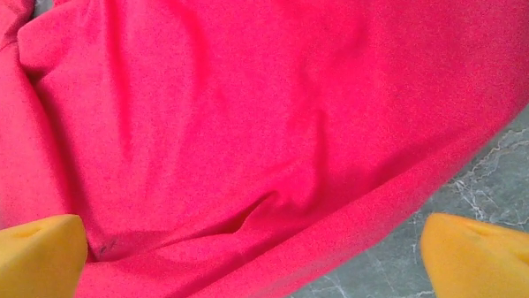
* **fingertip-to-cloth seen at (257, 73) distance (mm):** 135
